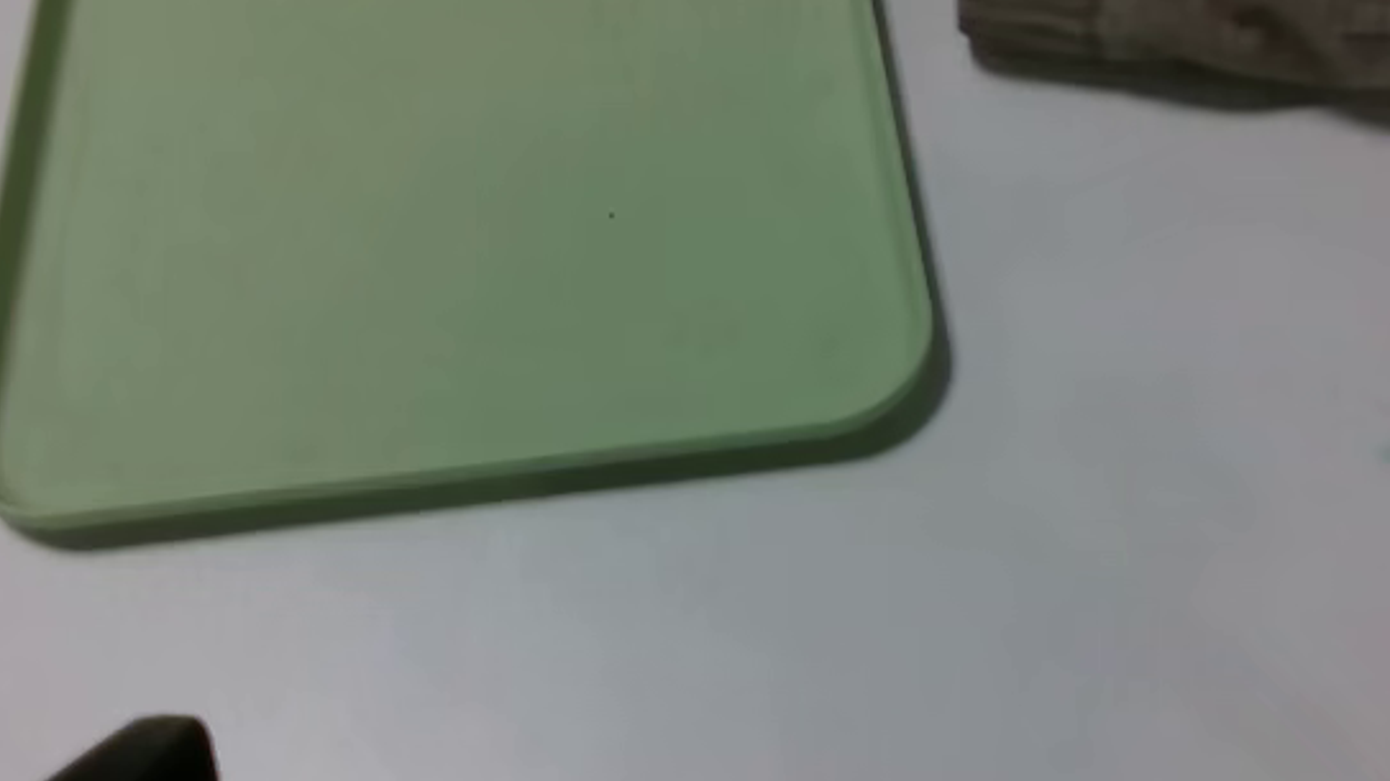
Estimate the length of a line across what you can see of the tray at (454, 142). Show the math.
Physical size ~ 25.3 cm
Opposite edges: (6, 170), (904, 170)
Size in pixels = 904 - 6 = 898 px
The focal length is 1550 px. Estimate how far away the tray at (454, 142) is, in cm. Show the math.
Depth = focal length * physical size / size in pixels = 1550 * 25.3 / 898 = 43.7 cm
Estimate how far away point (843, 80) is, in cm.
45.3
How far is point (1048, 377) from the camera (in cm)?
40.0
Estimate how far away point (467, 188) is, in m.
0.439
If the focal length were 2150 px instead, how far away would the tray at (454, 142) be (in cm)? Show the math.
Depth = focal length * physical size / size in pixels = 2150 * 25.3 / 898 = 60.6 cm
